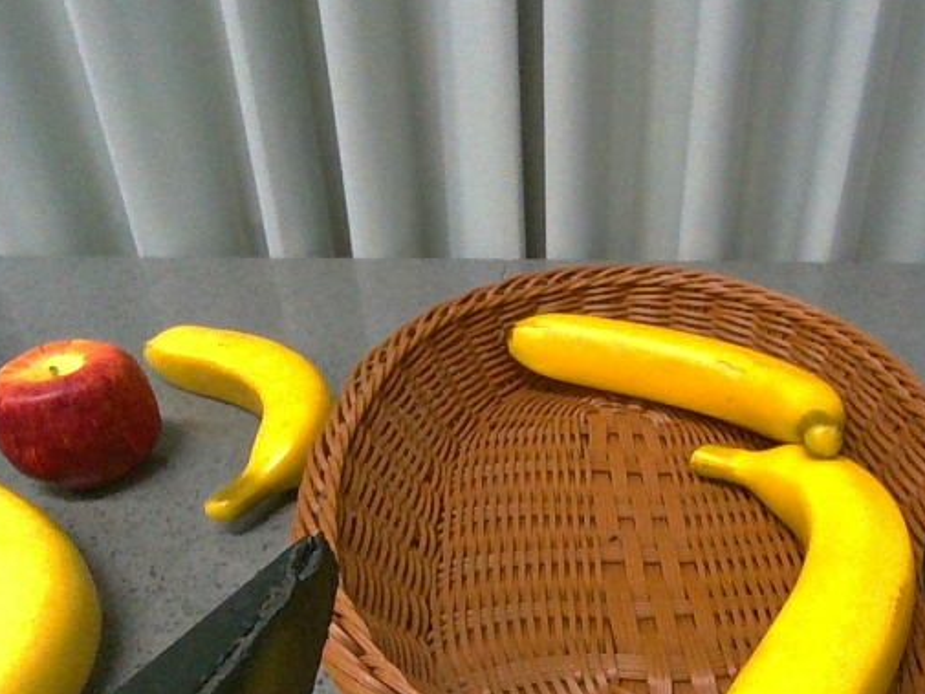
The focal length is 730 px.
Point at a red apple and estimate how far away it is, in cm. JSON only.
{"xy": [74, 412], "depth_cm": 32.3}
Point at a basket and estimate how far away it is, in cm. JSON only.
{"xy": [557, 596], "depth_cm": 28.1}
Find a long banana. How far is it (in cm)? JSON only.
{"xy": [32, 603], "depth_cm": 23.8}
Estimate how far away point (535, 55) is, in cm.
57.2
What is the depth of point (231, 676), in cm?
7.3
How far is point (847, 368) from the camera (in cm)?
35.0
